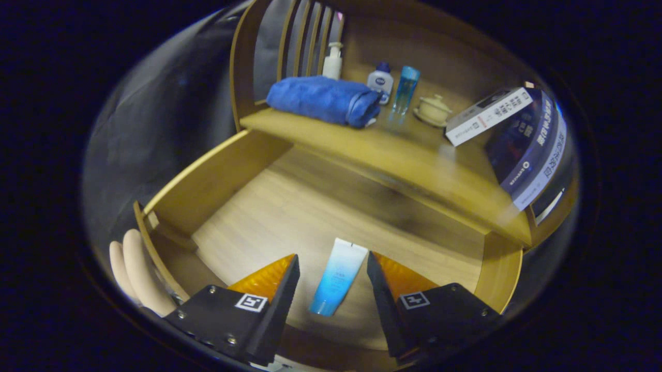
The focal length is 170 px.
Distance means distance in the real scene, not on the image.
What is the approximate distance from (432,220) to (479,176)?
0.393 feet

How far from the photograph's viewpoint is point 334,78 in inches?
12.42

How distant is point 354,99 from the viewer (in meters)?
0.19

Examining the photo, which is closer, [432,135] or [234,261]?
[234,261]

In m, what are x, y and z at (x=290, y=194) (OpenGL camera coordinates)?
(-0.075, -0.002, -0.274)

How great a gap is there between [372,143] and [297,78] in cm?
18.0

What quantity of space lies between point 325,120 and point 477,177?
25.0 centimetres

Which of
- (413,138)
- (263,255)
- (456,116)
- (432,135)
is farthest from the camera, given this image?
(456,116)

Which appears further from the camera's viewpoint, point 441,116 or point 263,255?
point 441,116

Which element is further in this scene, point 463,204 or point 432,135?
point 432,135

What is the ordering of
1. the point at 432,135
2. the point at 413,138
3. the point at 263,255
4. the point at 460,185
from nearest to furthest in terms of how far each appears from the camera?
the point at 460,185 < the point at 263,255 < the point at 413,138 < the point at 432,135

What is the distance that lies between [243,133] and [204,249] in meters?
0.22

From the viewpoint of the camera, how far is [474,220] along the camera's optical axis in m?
0.14

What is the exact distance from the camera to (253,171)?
28.3 centimetres

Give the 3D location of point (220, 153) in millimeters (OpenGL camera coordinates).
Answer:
(-169, 66, -199)

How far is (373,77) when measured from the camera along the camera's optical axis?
0.29 m

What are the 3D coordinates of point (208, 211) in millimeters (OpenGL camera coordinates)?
(-208, -34, -218)

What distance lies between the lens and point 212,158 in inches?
7.52

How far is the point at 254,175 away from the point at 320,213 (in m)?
0.15

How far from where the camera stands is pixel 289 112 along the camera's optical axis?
235mm

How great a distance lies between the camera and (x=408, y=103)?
0.30 m

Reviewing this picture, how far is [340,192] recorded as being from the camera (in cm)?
28.2

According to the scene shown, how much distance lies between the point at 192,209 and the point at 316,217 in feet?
0.65
